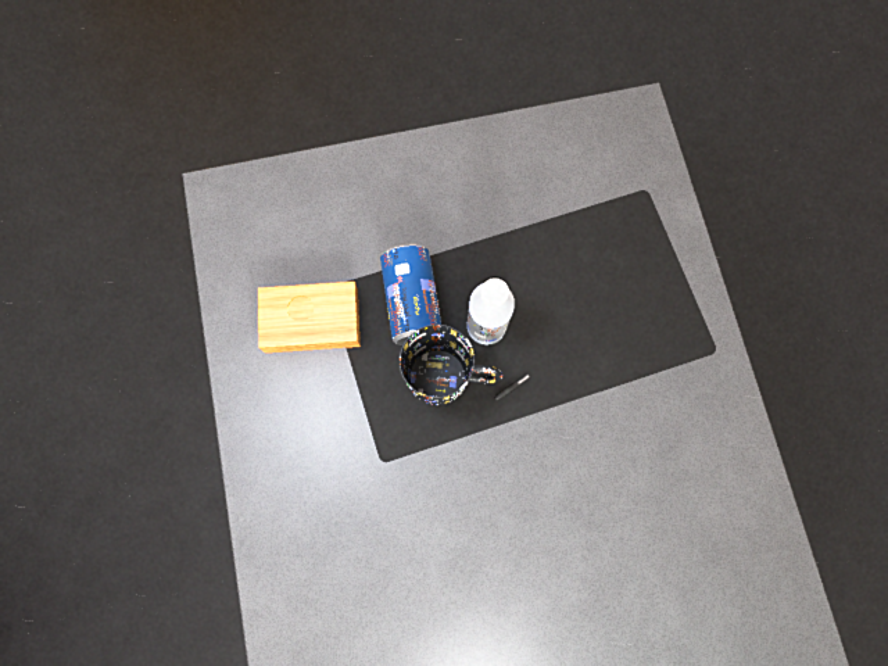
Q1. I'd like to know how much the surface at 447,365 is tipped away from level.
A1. 0°

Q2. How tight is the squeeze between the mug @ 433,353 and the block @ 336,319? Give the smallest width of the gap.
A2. 72 millimeters

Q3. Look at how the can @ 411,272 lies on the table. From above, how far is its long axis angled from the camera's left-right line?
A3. 81°

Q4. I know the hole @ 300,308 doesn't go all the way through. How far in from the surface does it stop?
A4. 4 millimeters

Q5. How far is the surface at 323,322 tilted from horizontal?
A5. 0°

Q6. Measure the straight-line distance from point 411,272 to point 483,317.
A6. 125 millimeters

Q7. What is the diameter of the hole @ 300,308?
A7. 35 millimeters

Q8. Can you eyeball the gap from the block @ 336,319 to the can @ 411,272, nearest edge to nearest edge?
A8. 38 millimeters

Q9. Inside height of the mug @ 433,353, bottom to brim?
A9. 111 millimeters

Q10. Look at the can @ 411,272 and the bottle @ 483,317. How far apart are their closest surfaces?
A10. 34 millimeters

